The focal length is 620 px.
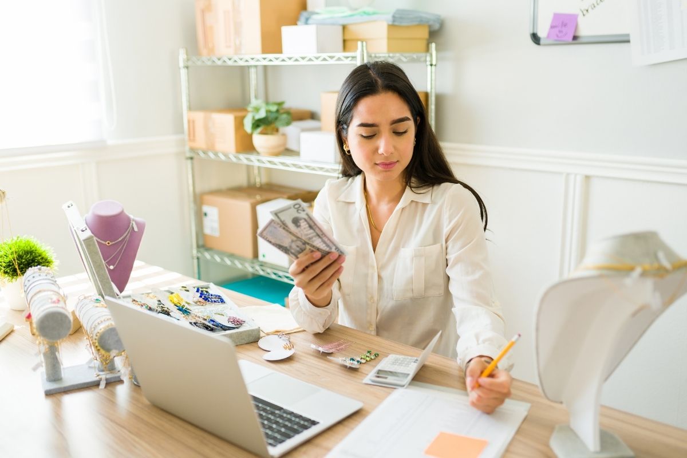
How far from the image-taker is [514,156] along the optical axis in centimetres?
244

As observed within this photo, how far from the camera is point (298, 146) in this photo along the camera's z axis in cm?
296

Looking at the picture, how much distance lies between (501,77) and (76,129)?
1.87 metres

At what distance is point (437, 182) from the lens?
1707 mm

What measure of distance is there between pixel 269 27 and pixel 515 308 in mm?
1635

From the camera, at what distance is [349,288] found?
5.60 feet

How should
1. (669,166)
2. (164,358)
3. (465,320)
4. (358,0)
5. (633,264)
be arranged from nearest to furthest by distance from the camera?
(633,264), (164,358), (465,320), (669,166), (358,0)

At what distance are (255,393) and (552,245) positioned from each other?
160cm

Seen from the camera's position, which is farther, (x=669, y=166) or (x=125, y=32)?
(x=125, y=32)

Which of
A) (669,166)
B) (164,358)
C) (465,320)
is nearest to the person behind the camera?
(164,358)

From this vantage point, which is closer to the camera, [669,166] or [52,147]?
[669,166]

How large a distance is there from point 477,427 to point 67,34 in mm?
2504

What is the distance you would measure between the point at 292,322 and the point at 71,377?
20.7 inches

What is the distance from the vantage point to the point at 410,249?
164cm

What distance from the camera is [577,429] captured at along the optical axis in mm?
997

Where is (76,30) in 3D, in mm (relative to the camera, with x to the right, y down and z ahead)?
(-1180, -879, 2738)

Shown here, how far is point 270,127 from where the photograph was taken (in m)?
2.91

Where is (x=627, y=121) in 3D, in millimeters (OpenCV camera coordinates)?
(1000, -381, 2186)

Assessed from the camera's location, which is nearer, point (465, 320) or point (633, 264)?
point (633, 264)

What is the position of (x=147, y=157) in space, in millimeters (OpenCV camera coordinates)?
(-982, -360, 3105)

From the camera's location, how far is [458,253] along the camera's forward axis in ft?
5.06

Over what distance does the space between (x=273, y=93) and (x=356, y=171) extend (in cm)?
169

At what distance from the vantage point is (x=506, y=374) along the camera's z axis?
113cm
